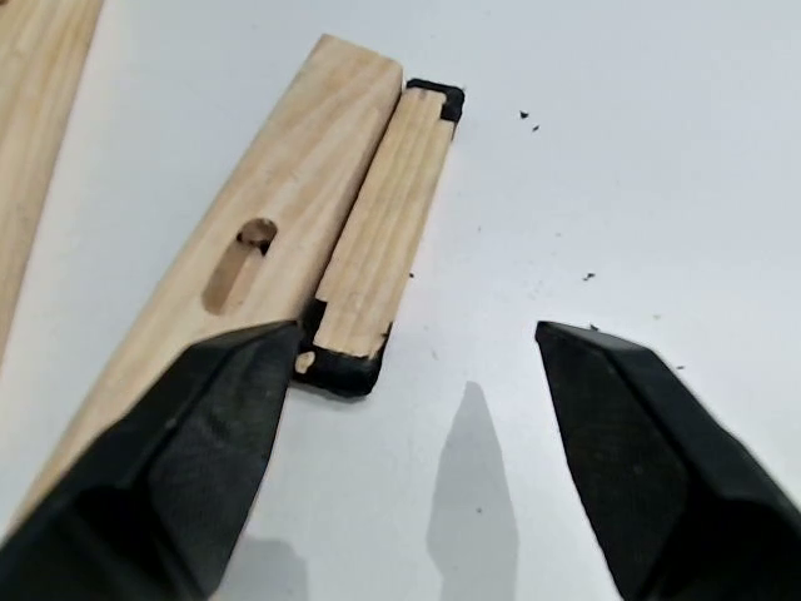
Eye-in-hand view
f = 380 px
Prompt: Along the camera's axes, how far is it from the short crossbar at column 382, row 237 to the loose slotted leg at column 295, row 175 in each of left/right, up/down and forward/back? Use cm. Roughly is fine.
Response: left by 3 centimeters, up by 2 centimeters, back by 0 centimeters

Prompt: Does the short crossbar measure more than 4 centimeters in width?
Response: no

